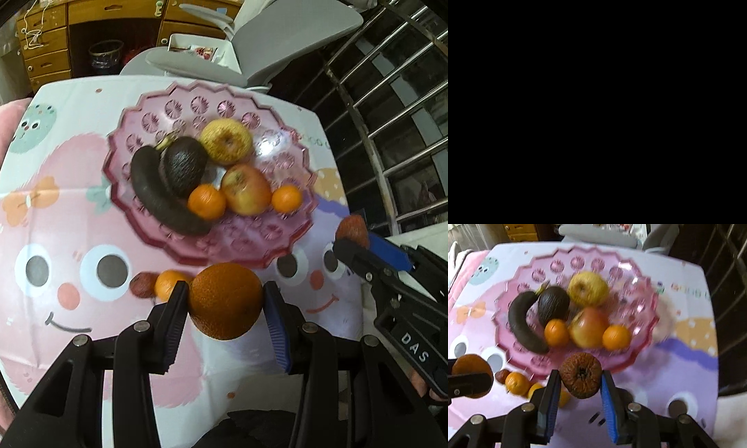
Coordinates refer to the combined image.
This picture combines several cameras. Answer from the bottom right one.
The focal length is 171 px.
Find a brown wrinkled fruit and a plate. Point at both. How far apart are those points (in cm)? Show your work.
Brown wrinkled fruit: pixel (581, 375), depth ≈ 11.1 cm
Plate: pixel (535, 272), depth ≈ 33.1 cm
Gap in the image plane ≈ 17.7 cm
Depth gap = 33.1 - 11.1 = 22.0 cm
Straight-line distance = √(gap in the image plane² + depth gap²) = √(17.7² + 22.0²) = 28.2 cm
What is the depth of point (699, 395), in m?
0.24
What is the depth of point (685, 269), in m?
0.37
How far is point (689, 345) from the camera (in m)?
0.28
